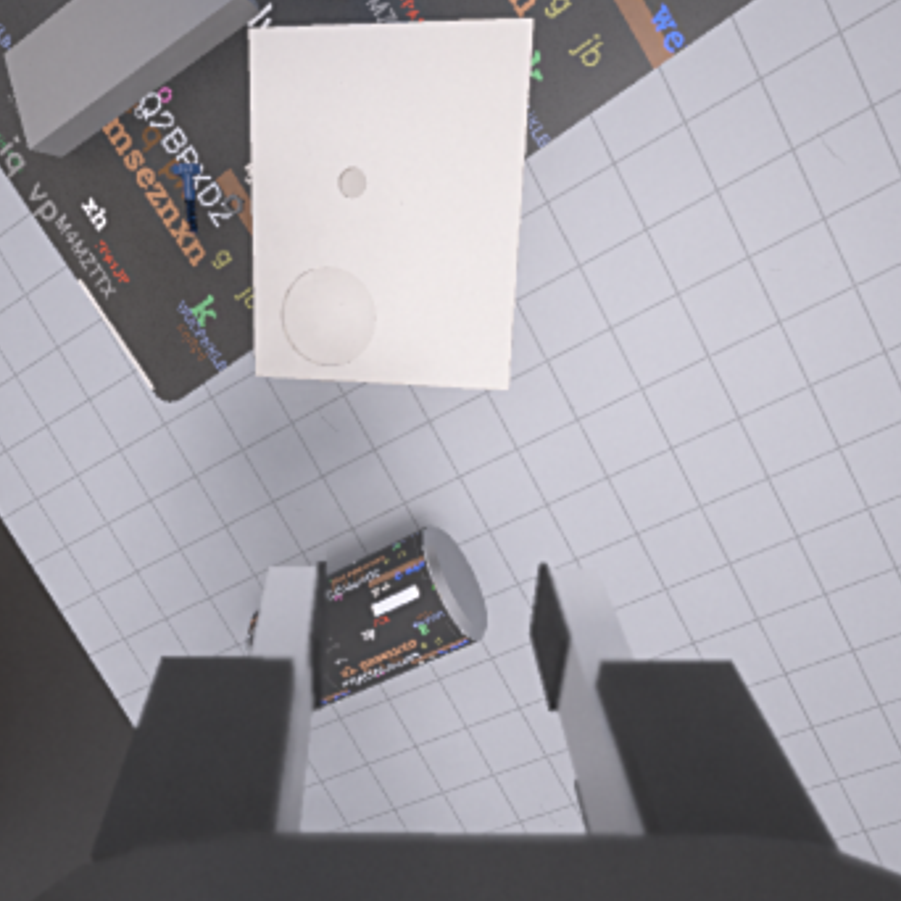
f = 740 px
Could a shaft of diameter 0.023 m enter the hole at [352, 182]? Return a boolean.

False

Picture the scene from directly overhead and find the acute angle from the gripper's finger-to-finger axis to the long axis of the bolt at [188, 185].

87 degrees.

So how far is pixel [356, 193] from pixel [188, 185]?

0.093 m.

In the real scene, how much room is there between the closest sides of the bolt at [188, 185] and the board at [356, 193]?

0.032 m.

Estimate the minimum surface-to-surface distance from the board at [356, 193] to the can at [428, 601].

0.075 m.

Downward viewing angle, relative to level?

75 degrees.

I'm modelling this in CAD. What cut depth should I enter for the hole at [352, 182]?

0.006 m.

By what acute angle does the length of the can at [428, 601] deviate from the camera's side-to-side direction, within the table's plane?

29 degrees.

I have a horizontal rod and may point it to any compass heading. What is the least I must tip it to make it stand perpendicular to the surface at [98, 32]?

65 degrees.

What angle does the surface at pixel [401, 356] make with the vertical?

90 degrees.

